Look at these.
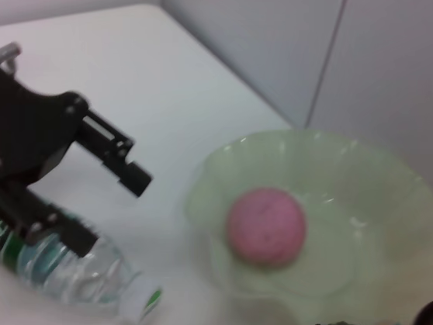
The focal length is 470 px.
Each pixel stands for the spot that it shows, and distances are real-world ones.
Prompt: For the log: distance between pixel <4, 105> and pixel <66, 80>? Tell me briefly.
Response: Looks like 36 centimeters.

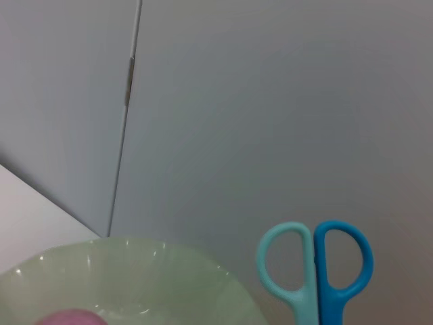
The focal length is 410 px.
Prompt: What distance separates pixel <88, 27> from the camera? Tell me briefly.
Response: 42 centimeters, roughly.

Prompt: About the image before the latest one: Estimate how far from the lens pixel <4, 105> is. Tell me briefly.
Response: Pixel <4, 105> sits about 24 centimeters away.

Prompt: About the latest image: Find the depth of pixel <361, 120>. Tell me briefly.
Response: 27 centimeters from the camera.

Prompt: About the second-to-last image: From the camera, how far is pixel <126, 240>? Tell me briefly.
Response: It's roughly 40 centimeters from the lens.

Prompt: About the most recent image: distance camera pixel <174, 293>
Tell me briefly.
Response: Maybe 37 centimeters.

